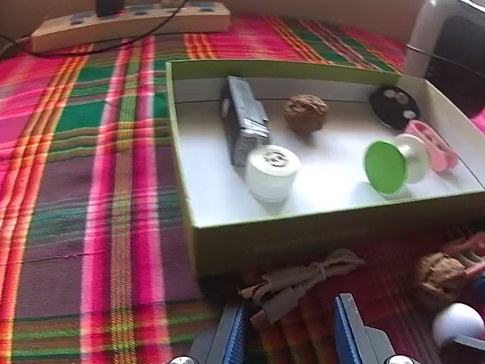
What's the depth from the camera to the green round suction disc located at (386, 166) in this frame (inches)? Roughly 7 inches
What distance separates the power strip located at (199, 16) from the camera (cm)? Roughly 31 centimetres
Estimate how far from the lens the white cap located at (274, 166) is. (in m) Roughly 0.16 metres
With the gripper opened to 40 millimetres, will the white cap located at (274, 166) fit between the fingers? Yes
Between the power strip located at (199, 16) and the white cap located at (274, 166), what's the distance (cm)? Roughly 29 centimetres
